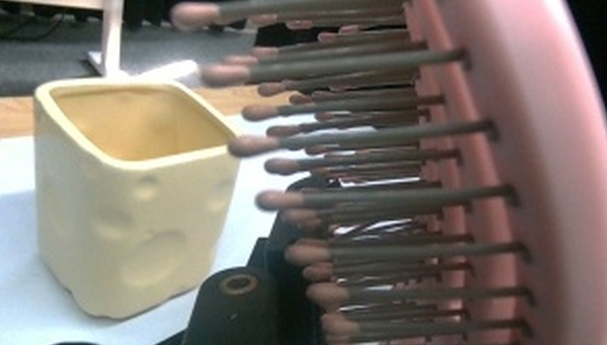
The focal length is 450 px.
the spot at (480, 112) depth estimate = 48 mm
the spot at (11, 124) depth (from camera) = 417 mm
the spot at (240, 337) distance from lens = 65 mm
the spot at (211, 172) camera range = 237 mm
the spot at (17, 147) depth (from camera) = 363 mm
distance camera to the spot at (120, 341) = 252 mm
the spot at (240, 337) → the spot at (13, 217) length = 297 mm
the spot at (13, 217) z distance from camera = 304 mm
